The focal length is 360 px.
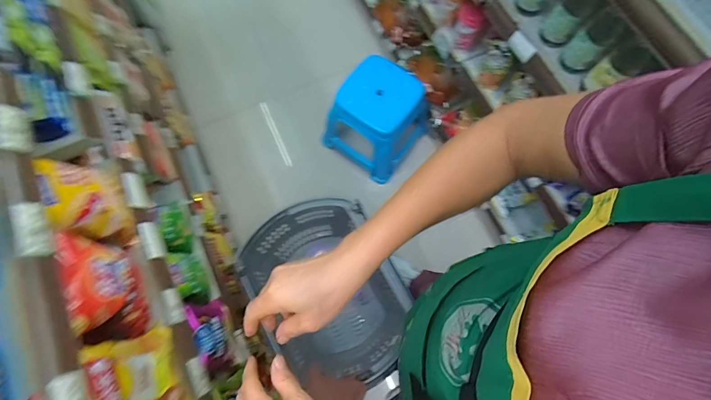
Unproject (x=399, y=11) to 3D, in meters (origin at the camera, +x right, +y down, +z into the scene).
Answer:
(0.167, -0.711, 1.350)

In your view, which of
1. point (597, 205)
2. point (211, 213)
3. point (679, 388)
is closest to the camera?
point (679, 388)

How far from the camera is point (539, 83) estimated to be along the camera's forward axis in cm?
84.1

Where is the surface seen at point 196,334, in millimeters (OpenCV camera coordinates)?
(-314, 265, 708)

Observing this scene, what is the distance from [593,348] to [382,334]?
0.973 metres

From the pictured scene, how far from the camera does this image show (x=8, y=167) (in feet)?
1.283

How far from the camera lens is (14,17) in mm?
569

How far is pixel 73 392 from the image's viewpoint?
34.3 cm

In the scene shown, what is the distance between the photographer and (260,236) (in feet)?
3.262

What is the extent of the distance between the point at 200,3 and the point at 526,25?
2087 millimetres

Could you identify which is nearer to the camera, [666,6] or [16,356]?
[16,356]

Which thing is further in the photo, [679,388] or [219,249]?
[219,249]

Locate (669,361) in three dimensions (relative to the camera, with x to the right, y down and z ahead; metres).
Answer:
(0.141, 0.073, 0.161)

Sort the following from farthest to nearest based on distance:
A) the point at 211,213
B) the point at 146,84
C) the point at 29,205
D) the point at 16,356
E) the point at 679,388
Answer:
the point at 211,213, the point at 146,84, the point at 29,205, the point at 16,356, the point at 679,388

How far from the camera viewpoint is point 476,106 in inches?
52.83

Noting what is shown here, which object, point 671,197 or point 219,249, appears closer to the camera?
point 671,197

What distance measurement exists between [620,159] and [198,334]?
73.8 cm

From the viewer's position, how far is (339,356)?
1174 millimetres

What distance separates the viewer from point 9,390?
312mm

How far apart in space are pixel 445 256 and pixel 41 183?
1.132 metres

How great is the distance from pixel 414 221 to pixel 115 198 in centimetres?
52.0

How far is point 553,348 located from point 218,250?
103.7 cm

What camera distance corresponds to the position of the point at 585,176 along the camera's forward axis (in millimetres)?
267
